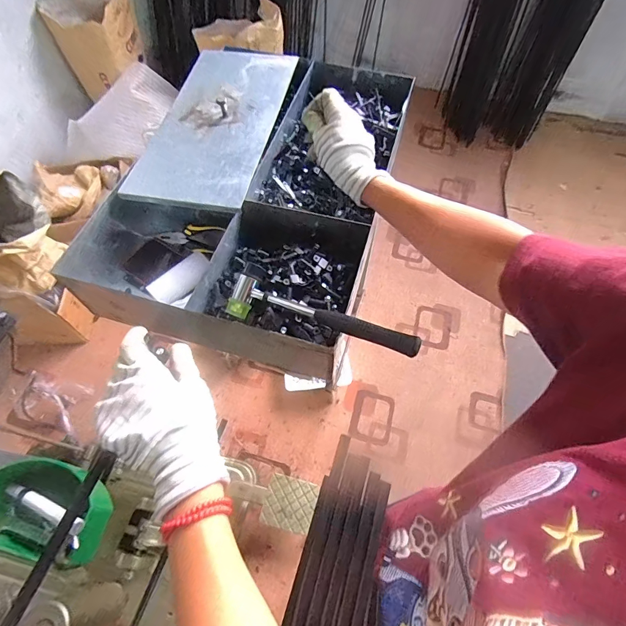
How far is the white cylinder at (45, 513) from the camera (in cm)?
42.9
